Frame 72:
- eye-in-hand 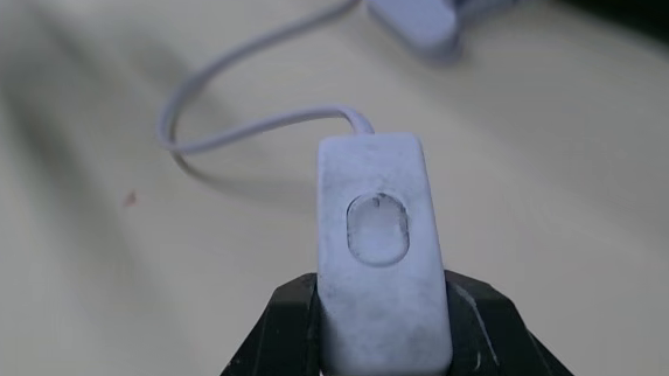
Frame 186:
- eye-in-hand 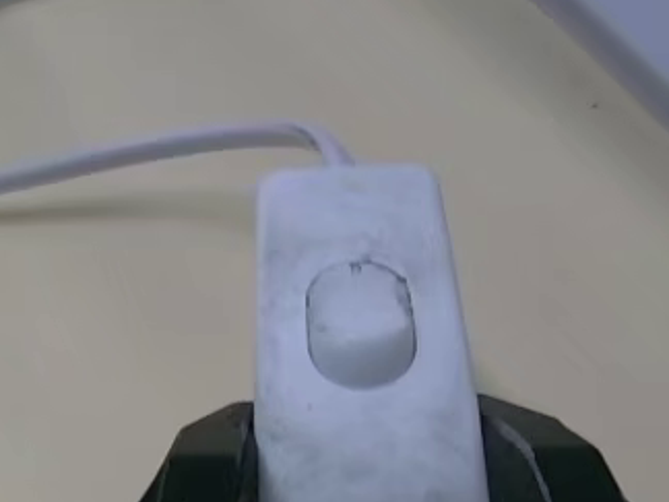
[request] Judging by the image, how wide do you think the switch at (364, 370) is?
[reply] 0.011 meters
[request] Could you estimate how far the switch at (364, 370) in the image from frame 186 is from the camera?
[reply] 0.087 meters
